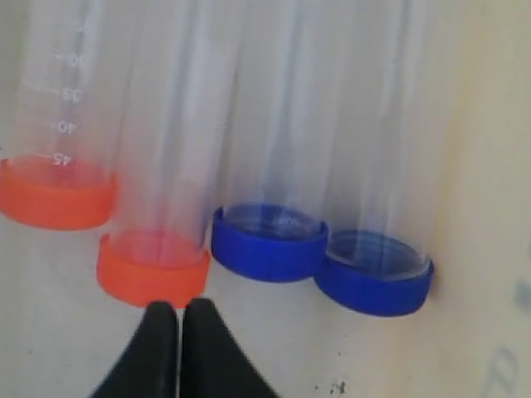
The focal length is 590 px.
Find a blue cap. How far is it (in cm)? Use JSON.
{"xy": [270, 243], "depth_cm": 16.2}
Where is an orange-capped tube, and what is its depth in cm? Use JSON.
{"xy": [153, 257], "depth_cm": 16.9}
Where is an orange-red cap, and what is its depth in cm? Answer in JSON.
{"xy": [41, 194], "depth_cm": 15.9}
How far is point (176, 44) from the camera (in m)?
0.178
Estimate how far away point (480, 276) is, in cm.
15.9
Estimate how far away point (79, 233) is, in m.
0.196
